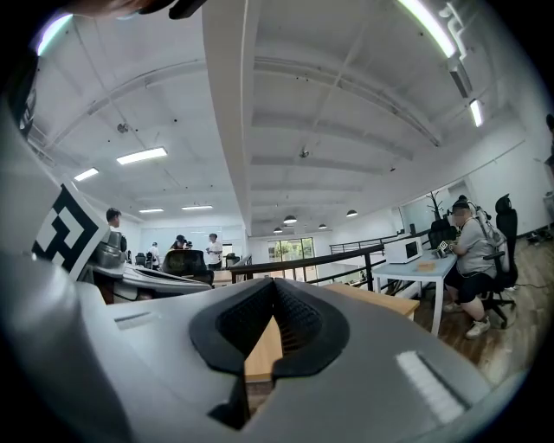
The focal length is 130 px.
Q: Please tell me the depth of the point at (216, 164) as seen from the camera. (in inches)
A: 137.0
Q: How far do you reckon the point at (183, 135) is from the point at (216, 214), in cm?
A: 360.2
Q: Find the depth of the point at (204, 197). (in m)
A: 5.110
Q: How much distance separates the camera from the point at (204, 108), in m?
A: 1.823
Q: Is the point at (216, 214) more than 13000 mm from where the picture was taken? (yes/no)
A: no
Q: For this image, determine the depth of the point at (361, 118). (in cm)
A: 219.3
